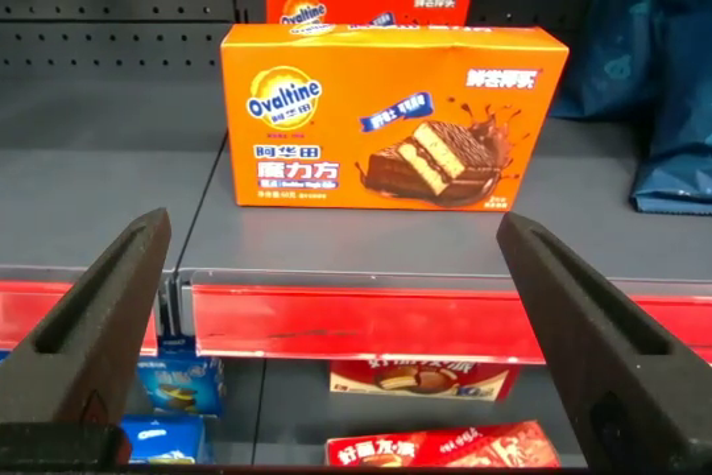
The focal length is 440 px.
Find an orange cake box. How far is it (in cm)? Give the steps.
Location: (385, 116)
Edge pixels: (227, 113), (543, 119)
Apparent span = sqrt((543 - 227)**2 + (119 - 113)**2) = 316 px
True span ~ 17.6 cm
Distance = focal length * true span / apparent span = 440 * 17.6 / 316 = 24.5 cm
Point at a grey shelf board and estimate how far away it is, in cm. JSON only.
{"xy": [310, 414], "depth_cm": 62.9}
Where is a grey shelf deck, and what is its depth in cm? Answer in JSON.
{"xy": [73, 153], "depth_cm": 33.6}
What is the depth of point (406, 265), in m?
0.243
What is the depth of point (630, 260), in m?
0.251
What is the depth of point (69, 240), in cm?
25.6
